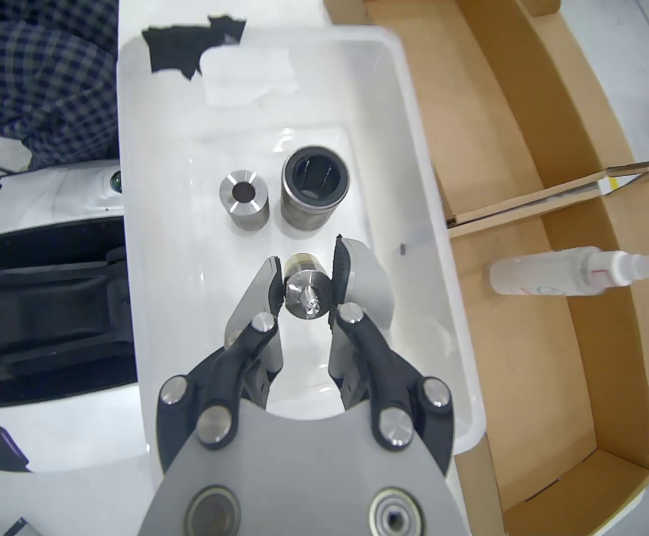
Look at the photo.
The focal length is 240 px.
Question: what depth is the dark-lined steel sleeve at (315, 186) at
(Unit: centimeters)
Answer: 21.7 centimeters

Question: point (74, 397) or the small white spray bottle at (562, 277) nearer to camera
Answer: the small white spray bottle at (562, 277)

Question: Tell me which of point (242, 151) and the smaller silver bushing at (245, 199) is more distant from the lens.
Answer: point (242, 151)

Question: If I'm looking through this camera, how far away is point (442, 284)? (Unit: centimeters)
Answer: 15.9 centimeters

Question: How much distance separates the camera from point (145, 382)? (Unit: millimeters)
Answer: 122 millimeters

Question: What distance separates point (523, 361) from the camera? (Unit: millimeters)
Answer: 254 millimeters

